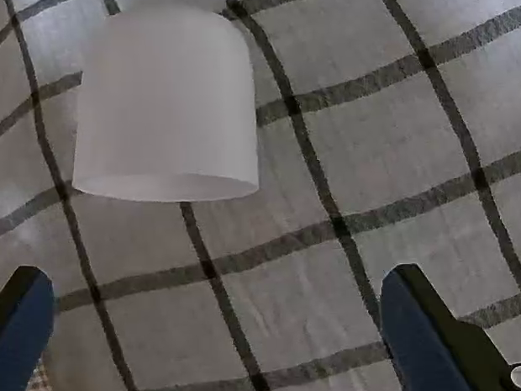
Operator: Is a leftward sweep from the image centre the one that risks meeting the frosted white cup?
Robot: yes
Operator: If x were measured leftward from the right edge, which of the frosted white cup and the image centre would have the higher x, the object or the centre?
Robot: the object
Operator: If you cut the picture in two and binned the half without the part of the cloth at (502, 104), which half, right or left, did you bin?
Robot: left
